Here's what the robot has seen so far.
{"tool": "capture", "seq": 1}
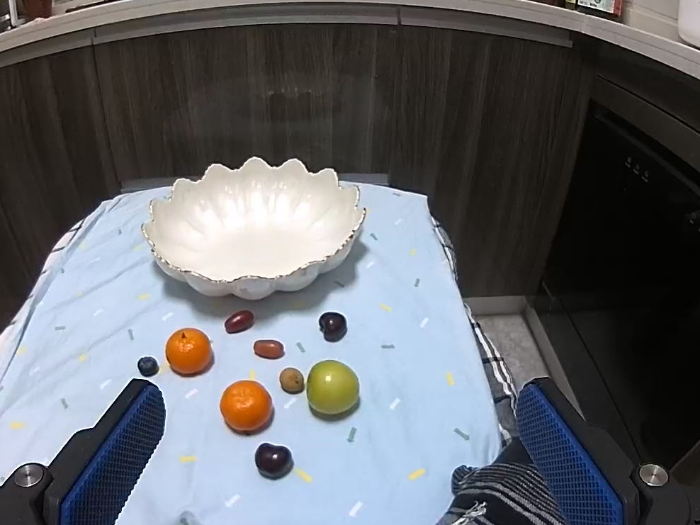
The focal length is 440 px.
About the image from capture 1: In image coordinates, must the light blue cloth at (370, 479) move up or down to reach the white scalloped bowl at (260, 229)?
up
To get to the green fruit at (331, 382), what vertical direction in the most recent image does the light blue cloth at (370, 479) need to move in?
up
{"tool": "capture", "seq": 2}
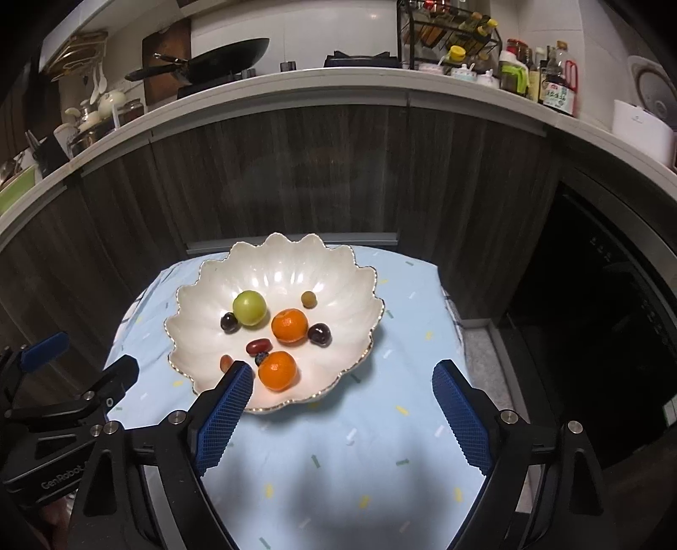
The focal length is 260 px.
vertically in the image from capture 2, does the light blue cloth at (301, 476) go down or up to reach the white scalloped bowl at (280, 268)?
up
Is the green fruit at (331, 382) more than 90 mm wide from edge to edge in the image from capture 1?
No.
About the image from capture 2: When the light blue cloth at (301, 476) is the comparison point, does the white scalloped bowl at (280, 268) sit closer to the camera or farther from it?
farther
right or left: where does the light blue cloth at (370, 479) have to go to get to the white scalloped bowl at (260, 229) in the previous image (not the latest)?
left
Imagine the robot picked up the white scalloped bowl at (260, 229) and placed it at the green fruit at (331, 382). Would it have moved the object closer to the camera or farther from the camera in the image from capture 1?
closer
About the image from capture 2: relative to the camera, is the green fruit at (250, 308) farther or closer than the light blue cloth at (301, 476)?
farther
